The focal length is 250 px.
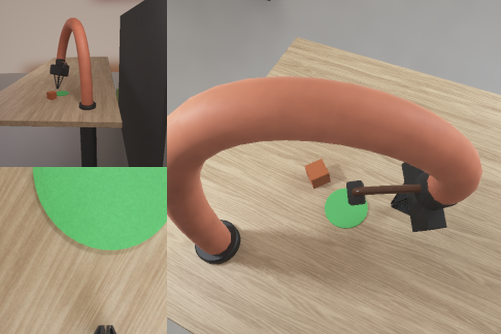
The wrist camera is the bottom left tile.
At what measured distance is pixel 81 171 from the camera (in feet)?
0.475

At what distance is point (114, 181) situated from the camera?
5.84 inches

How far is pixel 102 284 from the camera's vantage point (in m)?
0.162

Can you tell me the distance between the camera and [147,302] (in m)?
0.170
